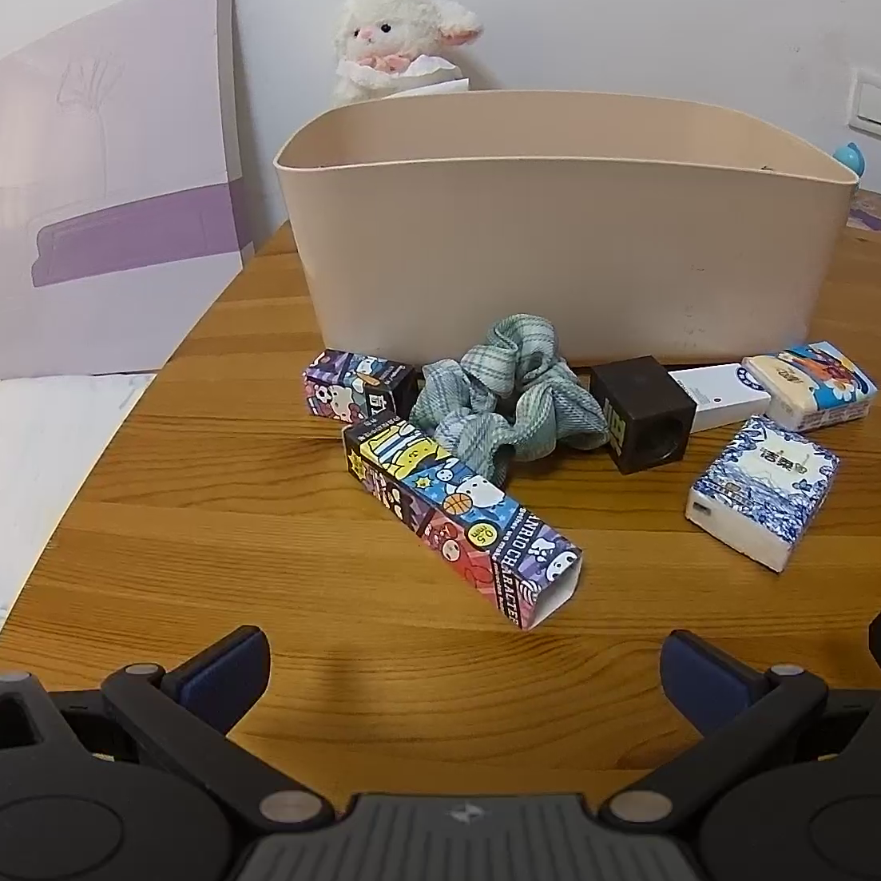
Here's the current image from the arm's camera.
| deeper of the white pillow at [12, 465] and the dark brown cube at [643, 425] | the white pillow |
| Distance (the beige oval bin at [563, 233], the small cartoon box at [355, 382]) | 12 centimeters |
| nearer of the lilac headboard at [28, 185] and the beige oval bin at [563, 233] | the beige oval bin |
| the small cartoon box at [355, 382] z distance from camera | 27 centimeters |
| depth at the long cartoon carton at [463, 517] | 21 centimeters |
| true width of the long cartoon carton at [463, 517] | 3 centimeters |
